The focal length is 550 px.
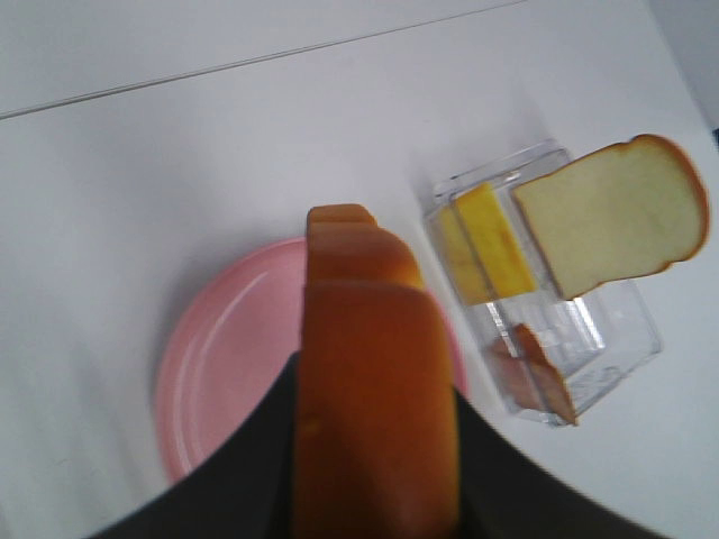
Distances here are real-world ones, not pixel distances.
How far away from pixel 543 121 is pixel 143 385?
417 mm

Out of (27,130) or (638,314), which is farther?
(638,314)

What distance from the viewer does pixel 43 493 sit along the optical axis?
304 mm

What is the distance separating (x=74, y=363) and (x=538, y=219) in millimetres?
368

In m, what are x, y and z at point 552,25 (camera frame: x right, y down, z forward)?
(0.199, -0.225, 0.572)

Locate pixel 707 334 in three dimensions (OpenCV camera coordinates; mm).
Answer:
(347, 89, 556)

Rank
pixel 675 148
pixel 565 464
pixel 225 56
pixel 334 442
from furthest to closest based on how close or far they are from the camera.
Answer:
pixel 565 464
pixel 225 56
pixel 675 148
pixel 334 442

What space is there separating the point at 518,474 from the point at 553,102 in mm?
530

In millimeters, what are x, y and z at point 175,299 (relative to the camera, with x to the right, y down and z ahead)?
(-117, 35, 358)

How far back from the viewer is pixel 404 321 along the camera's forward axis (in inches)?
2.82

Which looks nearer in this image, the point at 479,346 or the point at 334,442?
the point at 334,442

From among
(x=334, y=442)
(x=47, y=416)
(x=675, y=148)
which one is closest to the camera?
(x=334, y=442)

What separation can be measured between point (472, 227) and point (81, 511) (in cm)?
29.6

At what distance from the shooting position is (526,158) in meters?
0.49

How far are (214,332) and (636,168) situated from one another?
317mm

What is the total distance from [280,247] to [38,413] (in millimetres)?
166

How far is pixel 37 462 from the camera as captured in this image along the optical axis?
0.31 meters

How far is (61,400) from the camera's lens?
1.045 ft

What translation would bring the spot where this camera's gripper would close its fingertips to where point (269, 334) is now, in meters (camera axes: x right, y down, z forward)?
(-0.059, 0.028, 0.250)

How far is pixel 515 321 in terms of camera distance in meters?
0.47

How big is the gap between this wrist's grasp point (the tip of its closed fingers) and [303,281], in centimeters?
26.8

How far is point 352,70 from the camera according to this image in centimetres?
45.7

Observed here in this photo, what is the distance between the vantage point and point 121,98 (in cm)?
37.6

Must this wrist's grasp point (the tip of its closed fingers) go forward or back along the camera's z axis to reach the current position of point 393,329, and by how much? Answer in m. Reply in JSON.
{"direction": "back", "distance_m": 0.050}

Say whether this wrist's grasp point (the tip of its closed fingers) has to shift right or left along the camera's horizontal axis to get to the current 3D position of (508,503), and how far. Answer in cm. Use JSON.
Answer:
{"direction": "right", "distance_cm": 1.8}

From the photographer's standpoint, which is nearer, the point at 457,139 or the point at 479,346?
the point at 479,346

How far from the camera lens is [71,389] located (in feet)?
1.06
